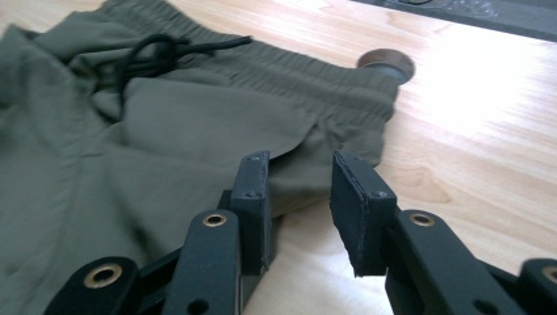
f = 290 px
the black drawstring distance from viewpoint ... 26 cm.
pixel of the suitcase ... Not in this picture.
